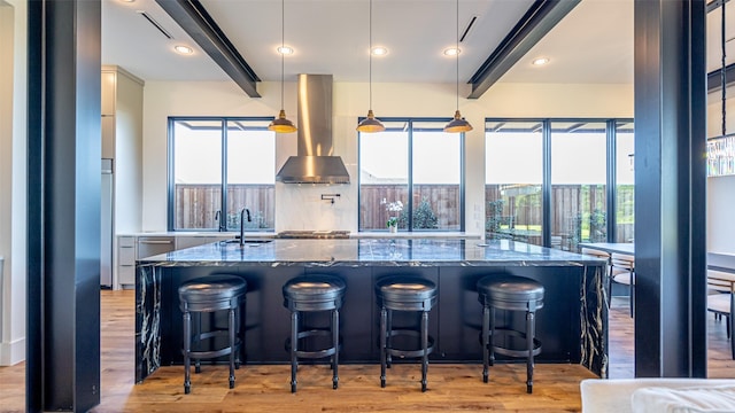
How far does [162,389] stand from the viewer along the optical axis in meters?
2.35

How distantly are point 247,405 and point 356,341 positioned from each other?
88 centimetres

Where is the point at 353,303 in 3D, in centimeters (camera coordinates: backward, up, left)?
(-274, -75, 11)

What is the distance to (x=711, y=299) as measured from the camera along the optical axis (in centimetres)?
317

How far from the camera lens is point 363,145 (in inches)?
219

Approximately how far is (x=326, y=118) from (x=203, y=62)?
173 centimetres

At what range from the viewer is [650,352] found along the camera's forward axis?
185 centimetres

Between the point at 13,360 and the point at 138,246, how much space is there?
91.2 inches

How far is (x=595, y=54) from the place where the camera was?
4.33 metres

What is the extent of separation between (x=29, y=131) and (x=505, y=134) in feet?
17.9

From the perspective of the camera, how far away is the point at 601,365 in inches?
99.9

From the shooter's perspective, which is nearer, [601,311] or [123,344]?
[601,311]

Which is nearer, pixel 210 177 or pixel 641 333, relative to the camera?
pixel 641 333

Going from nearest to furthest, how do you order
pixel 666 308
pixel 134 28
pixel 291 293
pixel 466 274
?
1. pixel 666 308
2. pixel 291 293
3. pixel 466 274
4. pixel 134 28

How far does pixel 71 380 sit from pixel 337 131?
4181 mm

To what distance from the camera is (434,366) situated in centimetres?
268

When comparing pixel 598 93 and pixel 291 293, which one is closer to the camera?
pixel 291 293

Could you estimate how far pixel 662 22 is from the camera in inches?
71.1

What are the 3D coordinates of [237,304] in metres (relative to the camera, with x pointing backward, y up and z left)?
(-2.40, -0.66, 0.88)

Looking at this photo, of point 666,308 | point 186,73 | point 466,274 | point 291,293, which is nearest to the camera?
point 666,308

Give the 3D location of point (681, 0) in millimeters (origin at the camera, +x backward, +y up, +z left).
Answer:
(-1796, 1043, -1589)

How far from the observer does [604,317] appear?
101 inches

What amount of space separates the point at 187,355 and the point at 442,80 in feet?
15.6
